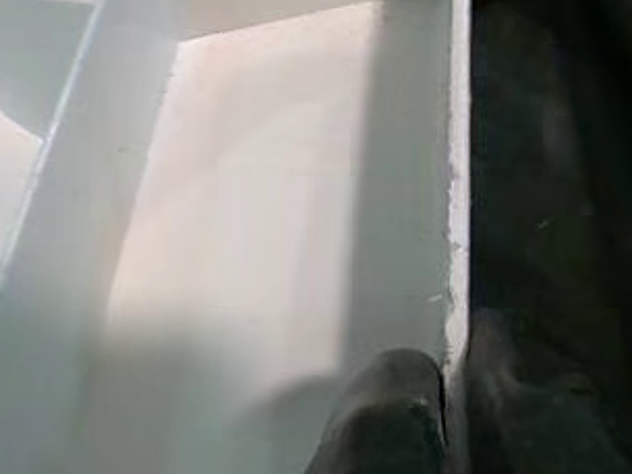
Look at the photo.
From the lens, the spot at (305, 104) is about 18.2 cm away.
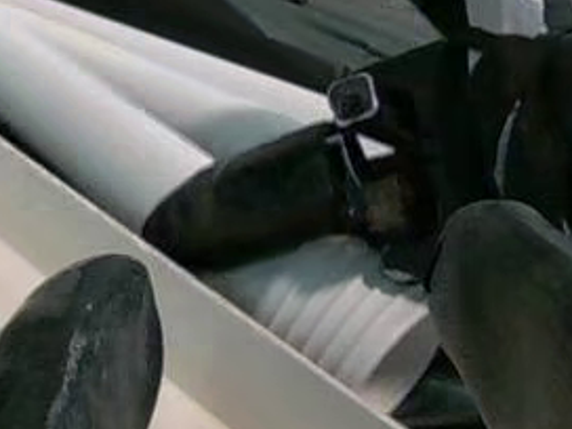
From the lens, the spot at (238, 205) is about 24.1 cm away.
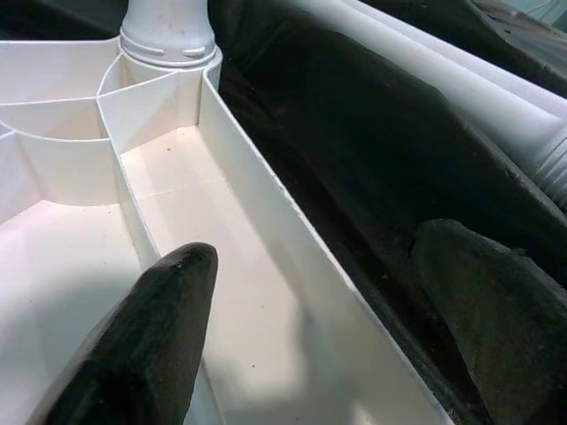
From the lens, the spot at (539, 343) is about 6.0 cm away.
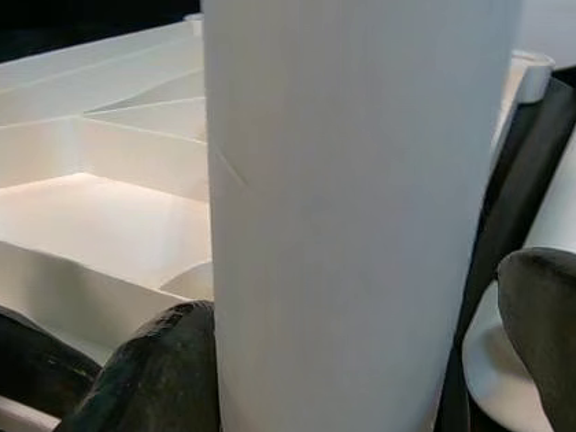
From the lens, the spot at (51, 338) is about 14.7 cm away.
